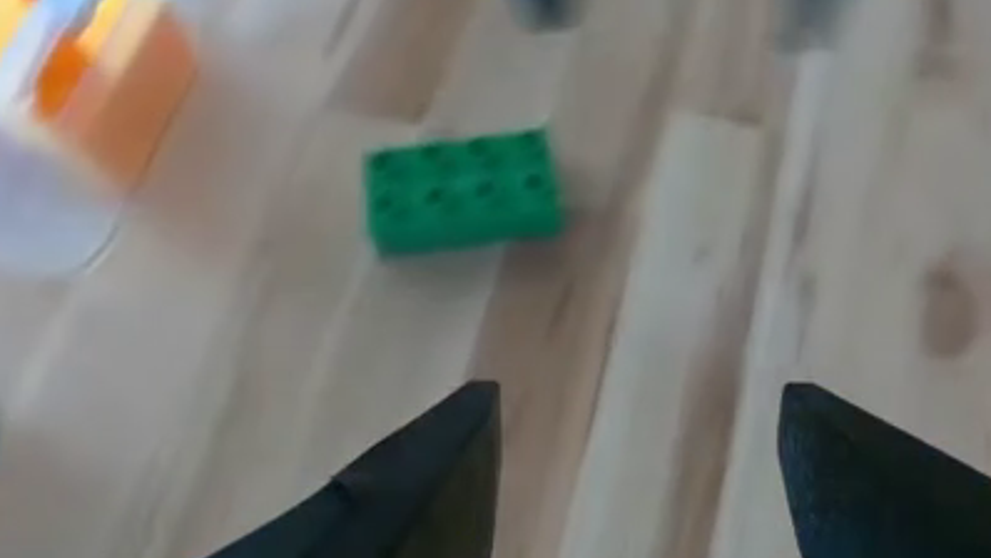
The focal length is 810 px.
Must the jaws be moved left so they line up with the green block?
Yes.

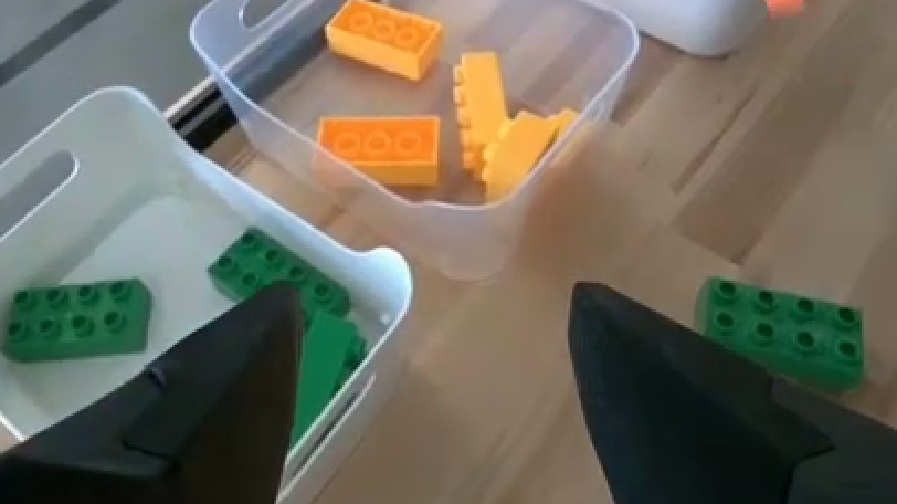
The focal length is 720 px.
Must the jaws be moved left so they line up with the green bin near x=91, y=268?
Yes.

